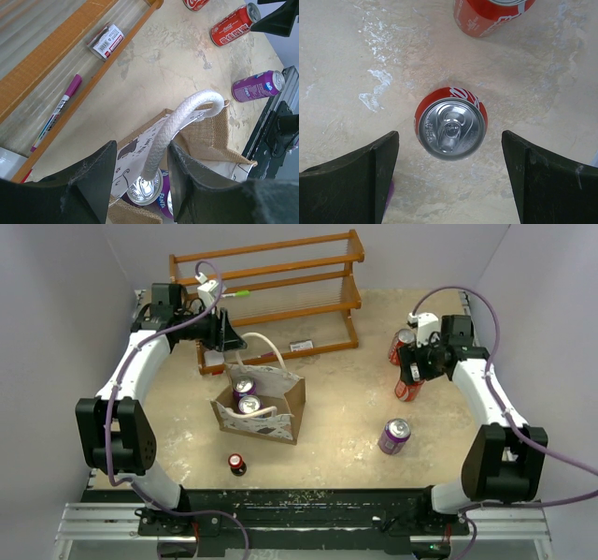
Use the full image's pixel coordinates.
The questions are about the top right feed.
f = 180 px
How long is a straight line from the fingertips to the upright red soda can located at [450, 123] (inches)? -> Around 0.4 inches
